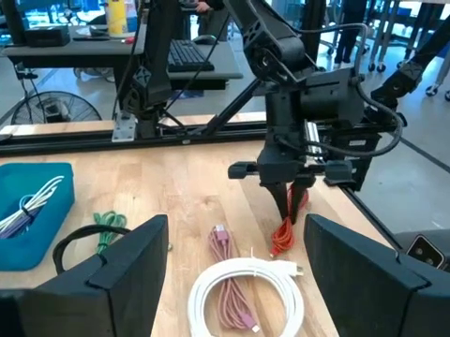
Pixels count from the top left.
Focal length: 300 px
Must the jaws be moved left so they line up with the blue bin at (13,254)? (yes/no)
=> Yes.
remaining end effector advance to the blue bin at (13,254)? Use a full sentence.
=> Measured along the approach axis, the fingertips are short of the blue bin at (13,254) by 22.8 centimetres.
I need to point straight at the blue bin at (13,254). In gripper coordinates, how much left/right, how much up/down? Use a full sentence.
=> The in-plane displacement from the gripper axis to the blue bin at (13,254) amounts to 25.7 centimetres to the left and 17.5 centimetres down.
